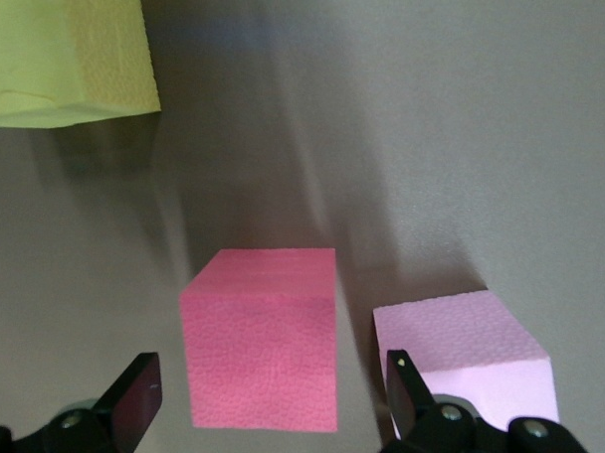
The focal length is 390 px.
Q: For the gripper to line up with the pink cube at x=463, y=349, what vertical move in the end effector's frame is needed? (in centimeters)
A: Up 0.9 centimetres
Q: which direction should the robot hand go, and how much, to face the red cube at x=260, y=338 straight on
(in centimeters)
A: Left 0.3 centimetres, then up 2.0 centimetres
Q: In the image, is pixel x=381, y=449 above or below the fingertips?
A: Below
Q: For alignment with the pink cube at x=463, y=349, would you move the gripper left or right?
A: Right
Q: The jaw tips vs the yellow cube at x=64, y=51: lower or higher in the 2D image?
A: Lower
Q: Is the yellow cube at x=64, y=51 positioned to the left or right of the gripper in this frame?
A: Left
